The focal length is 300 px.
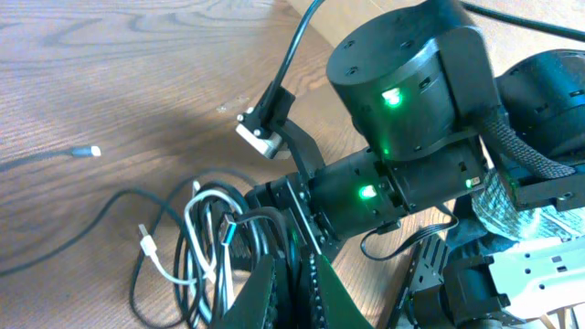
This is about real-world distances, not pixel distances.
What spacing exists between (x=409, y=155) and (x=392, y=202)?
0.046m

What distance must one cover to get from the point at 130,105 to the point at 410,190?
16.25 inches

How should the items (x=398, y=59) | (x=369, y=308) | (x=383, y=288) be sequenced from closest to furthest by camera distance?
1. (x=398, y=59)
2. (x=369, y=308)
3. (x=383, y=288)

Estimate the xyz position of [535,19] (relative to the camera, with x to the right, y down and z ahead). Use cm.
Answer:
(52.5, -31.9, 64.3)

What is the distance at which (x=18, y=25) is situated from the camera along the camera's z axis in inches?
16.17

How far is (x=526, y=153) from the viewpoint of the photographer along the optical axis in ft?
0.461

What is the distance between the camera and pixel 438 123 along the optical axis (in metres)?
0.139

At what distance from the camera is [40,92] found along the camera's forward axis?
372mm

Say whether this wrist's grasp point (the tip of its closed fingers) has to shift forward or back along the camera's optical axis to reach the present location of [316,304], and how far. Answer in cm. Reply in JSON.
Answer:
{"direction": "back", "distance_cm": 2.7}

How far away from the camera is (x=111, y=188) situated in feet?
1.150

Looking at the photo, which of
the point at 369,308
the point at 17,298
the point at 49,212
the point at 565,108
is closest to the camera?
the point at 565,108

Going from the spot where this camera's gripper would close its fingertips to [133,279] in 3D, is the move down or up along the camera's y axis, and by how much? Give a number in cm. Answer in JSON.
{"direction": "down", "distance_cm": 8.7}

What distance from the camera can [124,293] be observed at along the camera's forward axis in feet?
0.985

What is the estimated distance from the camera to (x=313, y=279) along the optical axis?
77mm

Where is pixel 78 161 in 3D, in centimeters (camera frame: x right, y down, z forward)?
(-25.8, -0.5, 35.0)

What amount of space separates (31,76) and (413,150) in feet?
1.555

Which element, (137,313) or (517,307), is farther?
(517,307)

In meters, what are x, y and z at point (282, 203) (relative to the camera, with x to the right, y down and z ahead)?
(-0.008, 0.024, 0.192)

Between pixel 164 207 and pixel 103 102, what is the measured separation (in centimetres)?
17.8

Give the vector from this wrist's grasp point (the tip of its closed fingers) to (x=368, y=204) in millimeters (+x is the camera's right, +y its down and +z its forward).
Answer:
(48, -9, 94)

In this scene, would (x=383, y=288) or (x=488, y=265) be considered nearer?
(x=488, y=265)

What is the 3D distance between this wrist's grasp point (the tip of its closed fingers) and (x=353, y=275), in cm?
40.0

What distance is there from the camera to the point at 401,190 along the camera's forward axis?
180mm

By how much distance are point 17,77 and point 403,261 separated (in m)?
0.634

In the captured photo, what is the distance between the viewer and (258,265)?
0.271 ft

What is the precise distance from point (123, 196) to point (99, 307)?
124 millimetres
